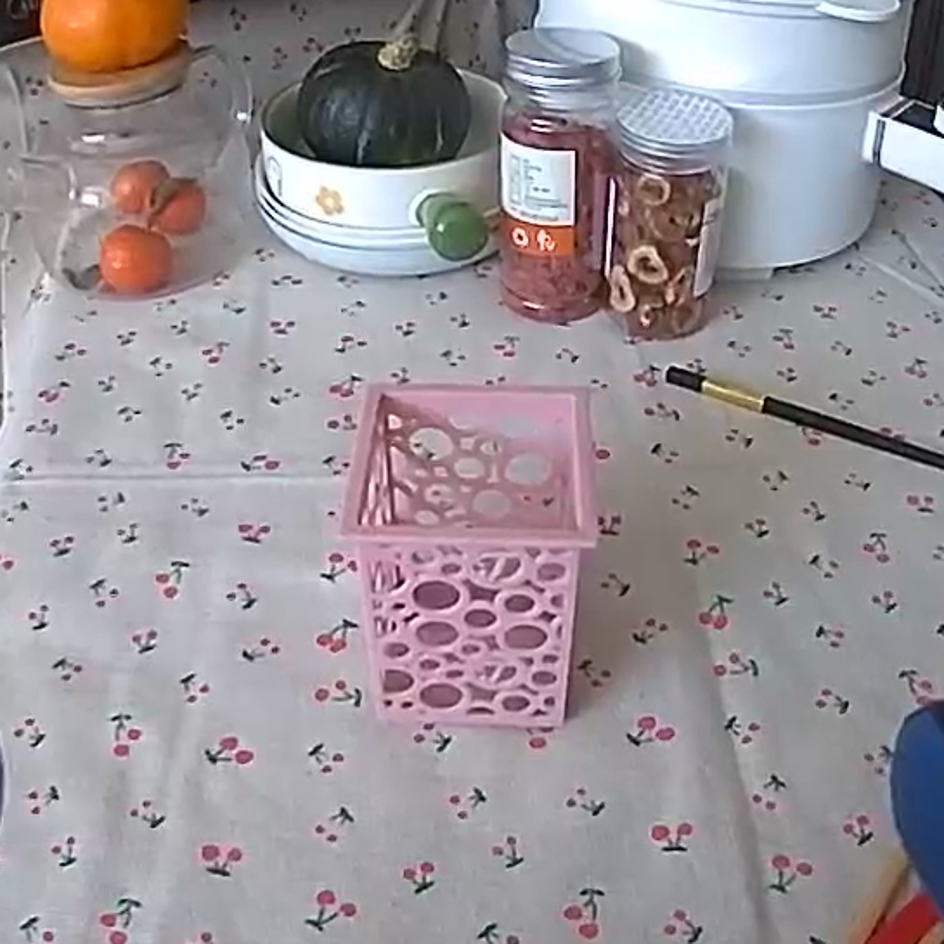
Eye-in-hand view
- Tell me the actual length of the pink perforated utensil holder. (in millimetres) Number only.
= 120
- How broad is the pink perforated utensil holder? (in millimetres) Number only.
= 68
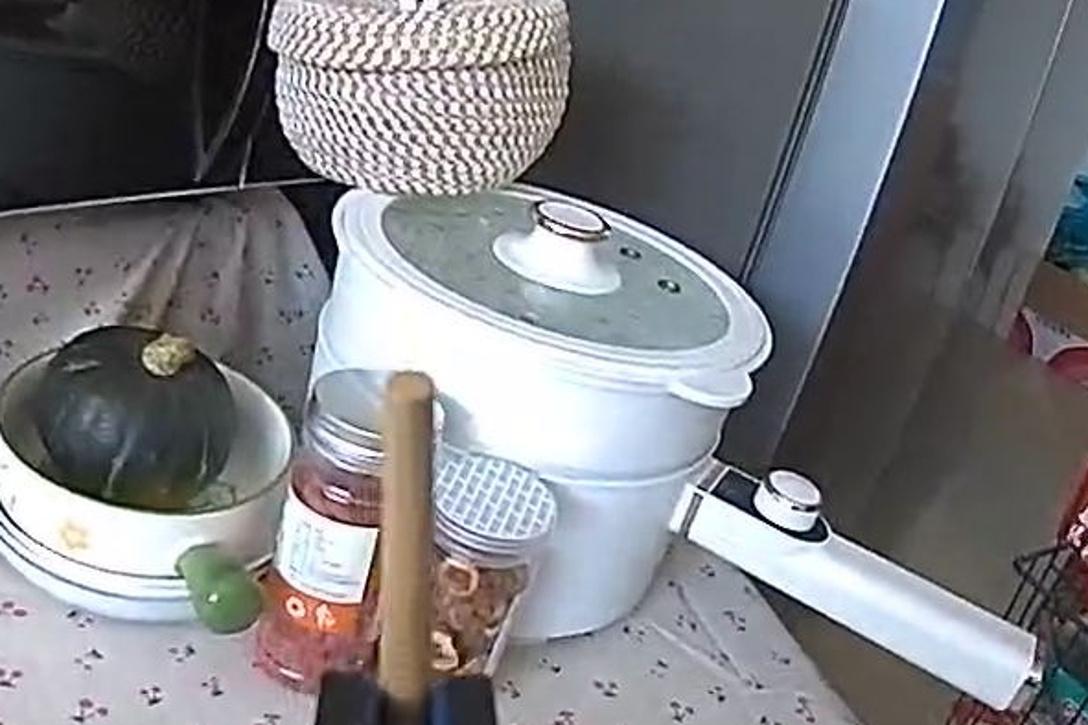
- How broad is the squash at [129, 416]? (in millimetres) Number only.
= 99
